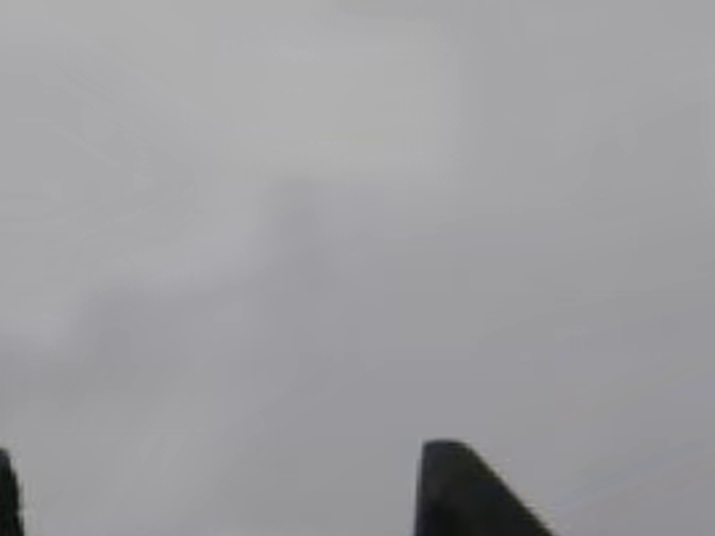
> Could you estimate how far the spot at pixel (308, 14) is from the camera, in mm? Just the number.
326
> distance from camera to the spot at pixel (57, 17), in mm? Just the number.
327
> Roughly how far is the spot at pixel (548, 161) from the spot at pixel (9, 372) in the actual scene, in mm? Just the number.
128
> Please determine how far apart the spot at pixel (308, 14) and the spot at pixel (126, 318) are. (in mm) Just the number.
98
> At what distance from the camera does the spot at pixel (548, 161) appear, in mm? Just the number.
300
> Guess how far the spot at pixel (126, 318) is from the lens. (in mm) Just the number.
274
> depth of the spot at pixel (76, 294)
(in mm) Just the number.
277
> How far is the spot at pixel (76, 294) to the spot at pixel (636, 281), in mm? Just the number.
118
